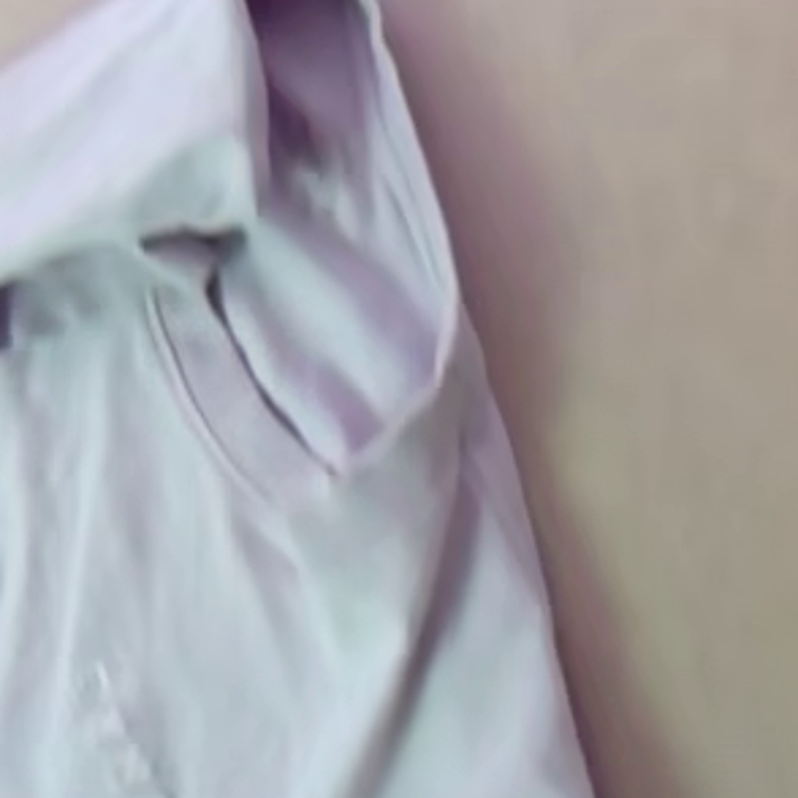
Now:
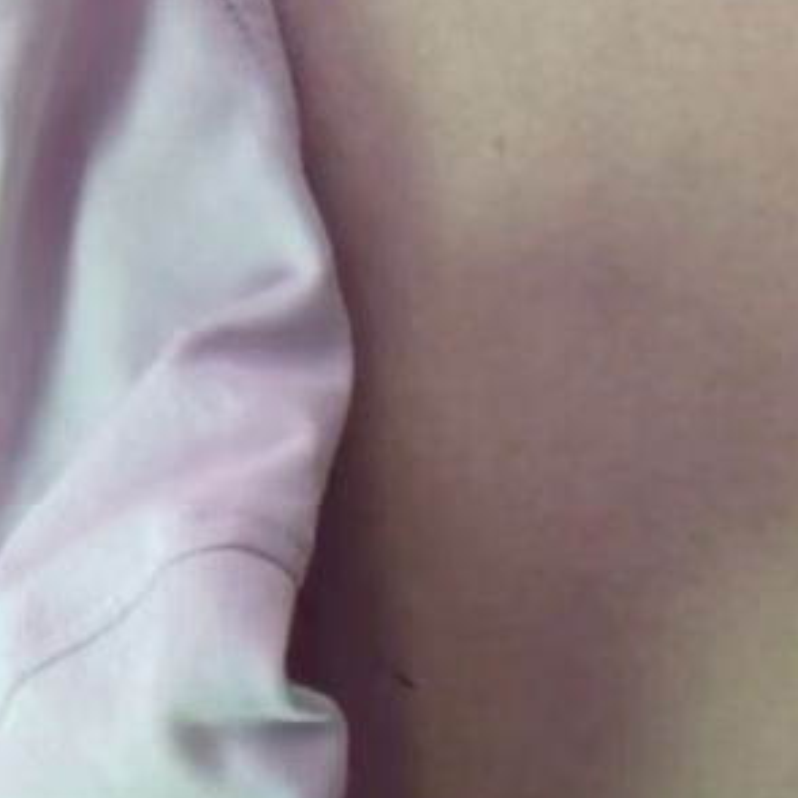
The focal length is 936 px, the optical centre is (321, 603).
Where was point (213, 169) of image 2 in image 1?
[513, 657]
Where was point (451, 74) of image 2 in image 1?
[635, 595]
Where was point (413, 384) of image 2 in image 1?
[611, 760]
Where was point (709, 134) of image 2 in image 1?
[765, 626]
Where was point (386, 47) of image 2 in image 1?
[601, 577]
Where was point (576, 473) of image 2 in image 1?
out of view
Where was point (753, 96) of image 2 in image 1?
[788, 603]
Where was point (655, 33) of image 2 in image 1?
[740, 571]
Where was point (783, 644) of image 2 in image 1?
out of view
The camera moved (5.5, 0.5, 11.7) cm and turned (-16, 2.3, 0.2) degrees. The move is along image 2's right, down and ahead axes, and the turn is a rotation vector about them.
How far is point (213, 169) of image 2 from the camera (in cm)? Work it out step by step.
In image 1: (513, 657)
Lens distortion: too large to triangulate
Estimated depth: about 12.6 cm
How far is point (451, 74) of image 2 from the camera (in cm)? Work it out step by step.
In image 1: (635, 595)
Lens distortion: too large to triangulate
Estimated depth: about 11.3 cm
